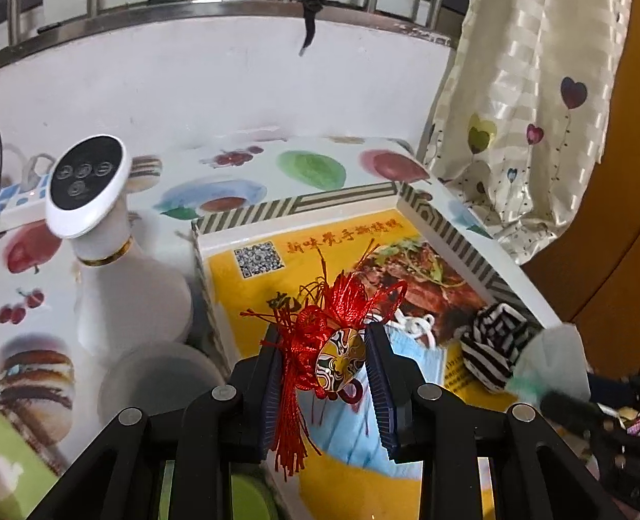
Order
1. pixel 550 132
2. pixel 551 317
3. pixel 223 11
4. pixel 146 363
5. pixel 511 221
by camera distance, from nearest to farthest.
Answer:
pixel 146 363, pixel 551 317, pixel 223 11, pixel 550 132, pixel 511 221

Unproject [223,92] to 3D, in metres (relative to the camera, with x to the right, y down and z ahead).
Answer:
(-0.141, -0.243, 0.398)

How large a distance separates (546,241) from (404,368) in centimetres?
71.9

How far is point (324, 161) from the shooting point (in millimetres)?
418

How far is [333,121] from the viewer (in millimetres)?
502

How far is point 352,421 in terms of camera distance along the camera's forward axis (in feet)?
0.496

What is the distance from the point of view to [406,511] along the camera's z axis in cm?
14.0

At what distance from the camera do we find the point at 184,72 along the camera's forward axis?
353 mm

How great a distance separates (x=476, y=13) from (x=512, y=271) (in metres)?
0.482

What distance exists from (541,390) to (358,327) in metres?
0.127

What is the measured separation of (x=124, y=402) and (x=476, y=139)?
621mm

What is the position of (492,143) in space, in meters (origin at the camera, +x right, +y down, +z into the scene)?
(0.320, -0.214, 0.496)

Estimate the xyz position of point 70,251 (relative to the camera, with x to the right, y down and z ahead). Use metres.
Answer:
(-0.255, -0.006, 0.249)

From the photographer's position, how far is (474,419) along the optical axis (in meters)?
0.066

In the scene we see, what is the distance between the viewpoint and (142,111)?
363 millimetres

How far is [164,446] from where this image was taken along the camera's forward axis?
62 millimetres

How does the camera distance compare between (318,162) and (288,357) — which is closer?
(288,357)

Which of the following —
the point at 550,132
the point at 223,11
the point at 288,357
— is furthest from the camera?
the point at 550,132

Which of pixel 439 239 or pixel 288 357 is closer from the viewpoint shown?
pixel 288 357

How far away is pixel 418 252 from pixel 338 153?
0.212 meters

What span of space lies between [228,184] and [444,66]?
472 millimetres

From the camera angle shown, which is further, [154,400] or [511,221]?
[511,221]

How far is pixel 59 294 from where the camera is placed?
212 mm
